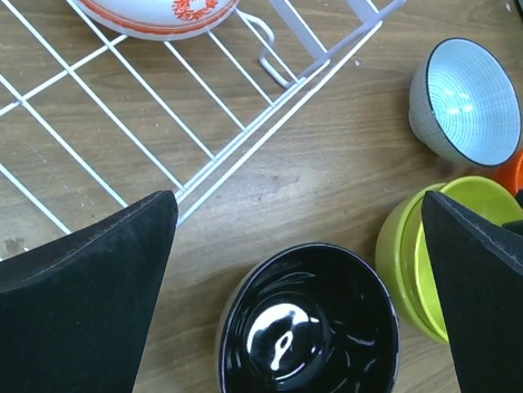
**how much do we shift the wrist sideways to center the fingers on the black-inside bowl at pixel (309, 343)
Tell me briefly.**
0.002m right, approximately.

**Give me the depth of the black-inside bowl at pixel (309, 343). Tell me briefly.**
0.281m, roughly.

